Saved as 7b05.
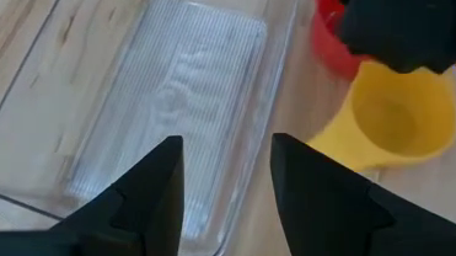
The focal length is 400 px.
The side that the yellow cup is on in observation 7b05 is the right.
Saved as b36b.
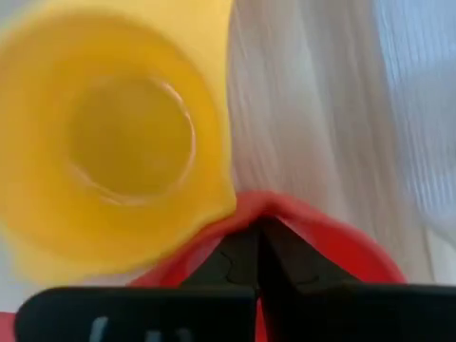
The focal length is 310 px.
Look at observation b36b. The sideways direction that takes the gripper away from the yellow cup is right.
